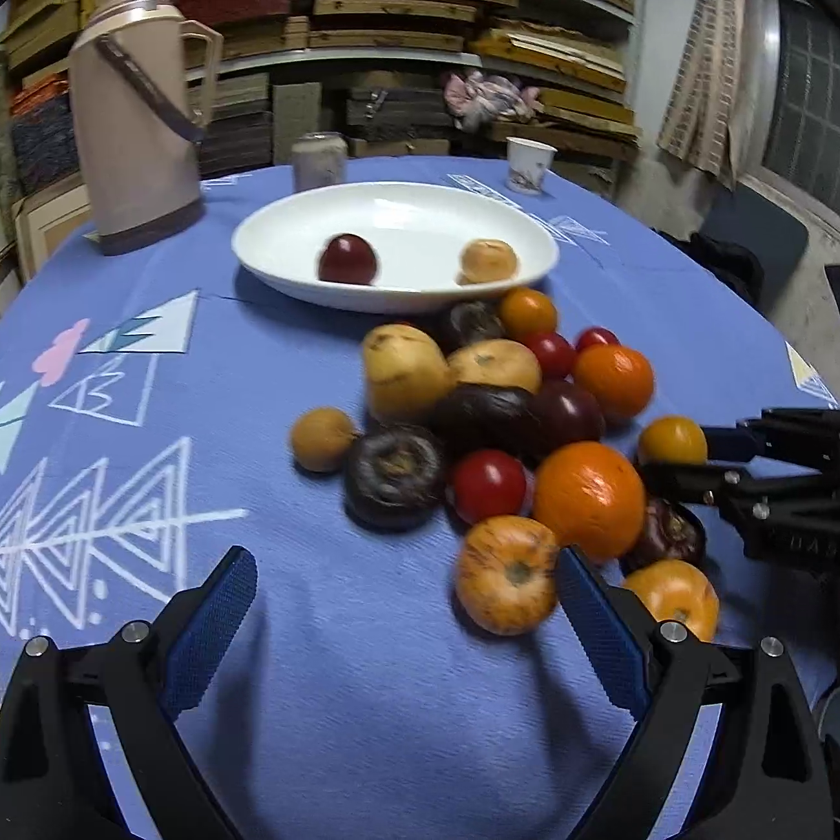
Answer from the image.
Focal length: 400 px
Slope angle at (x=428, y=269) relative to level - 1°
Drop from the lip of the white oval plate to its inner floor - 1.3 inches
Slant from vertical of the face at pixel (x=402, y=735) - 90°
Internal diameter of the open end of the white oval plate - 9.7 inches
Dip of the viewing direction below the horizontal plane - 48°
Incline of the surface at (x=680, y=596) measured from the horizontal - 8°
